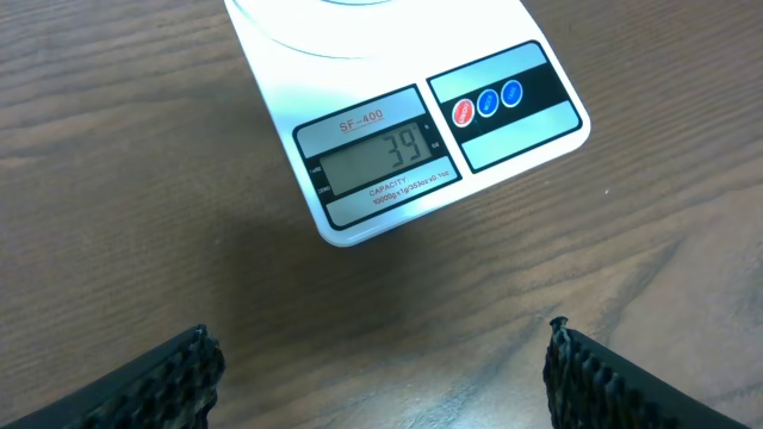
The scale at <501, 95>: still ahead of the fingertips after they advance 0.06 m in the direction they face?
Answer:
Yes.
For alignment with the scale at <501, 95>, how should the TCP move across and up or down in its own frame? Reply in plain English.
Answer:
Shift 0.062 m right and 0.040 m up.
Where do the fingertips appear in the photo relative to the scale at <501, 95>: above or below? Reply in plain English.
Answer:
In the photo, the fingertips are below the scale at <501, 95>.
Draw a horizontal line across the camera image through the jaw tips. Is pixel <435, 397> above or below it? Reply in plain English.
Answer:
Pixel <435, 397> appears below the jaw tips in the camera image.
